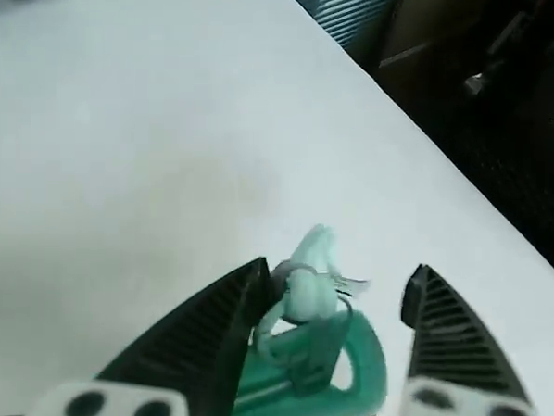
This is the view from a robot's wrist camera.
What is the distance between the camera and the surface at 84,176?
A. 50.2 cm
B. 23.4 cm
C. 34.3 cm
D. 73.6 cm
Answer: C
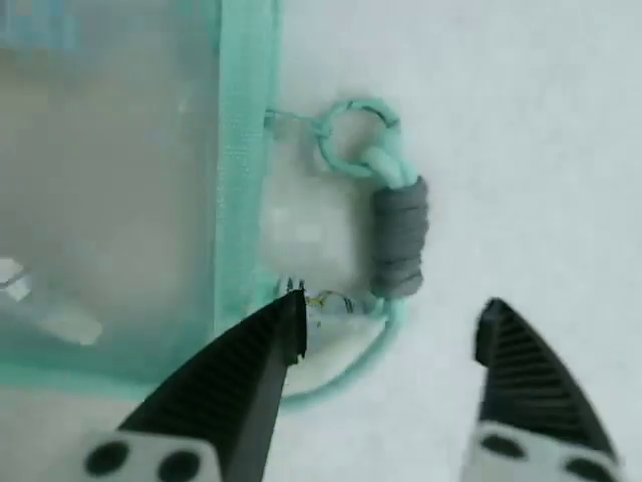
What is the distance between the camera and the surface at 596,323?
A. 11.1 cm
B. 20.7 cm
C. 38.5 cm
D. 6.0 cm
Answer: B
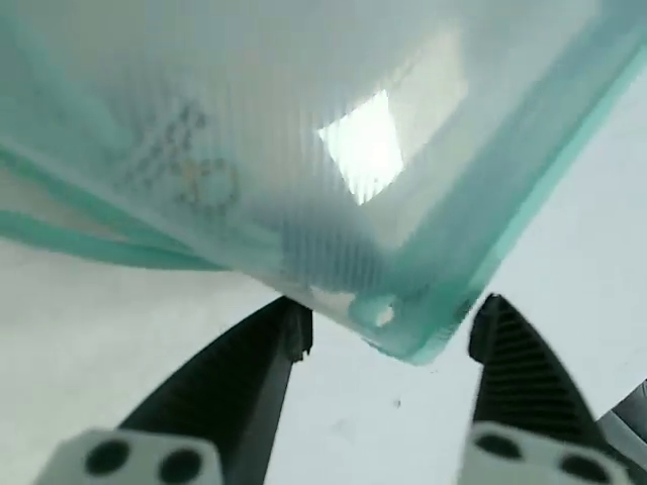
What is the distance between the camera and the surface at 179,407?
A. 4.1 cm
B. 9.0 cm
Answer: B
